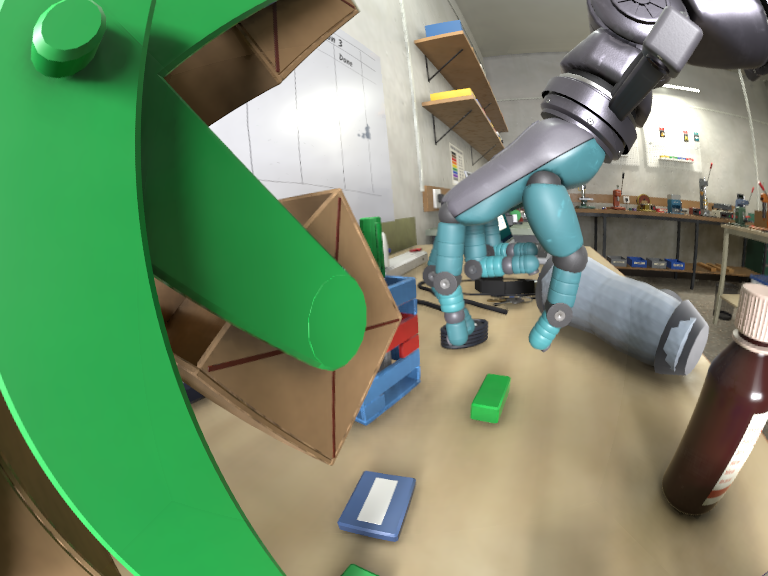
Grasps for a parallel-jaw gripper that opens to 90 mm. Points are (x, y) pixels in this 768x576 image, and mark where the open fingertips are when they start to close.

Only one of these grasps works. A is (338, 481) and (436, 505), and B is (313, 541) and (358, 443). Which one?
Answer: A

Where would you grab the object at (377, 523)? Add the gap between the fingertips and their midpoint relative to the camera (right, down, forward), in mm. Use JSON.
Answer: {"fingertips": [[332, 496], [430, 514]], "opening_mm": 53, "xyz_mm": [-2, 111, 133]}

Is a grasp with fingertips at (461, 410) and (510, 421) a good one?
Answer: Yes

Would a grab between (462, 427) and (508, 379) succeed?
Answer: Yes

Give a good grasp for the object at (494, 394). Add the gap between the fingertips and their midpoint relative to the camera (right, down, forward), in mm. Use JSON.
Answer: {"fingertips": [[464, 397], [519, 406]], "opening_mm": 42, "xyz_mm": [79, 84, 211]}

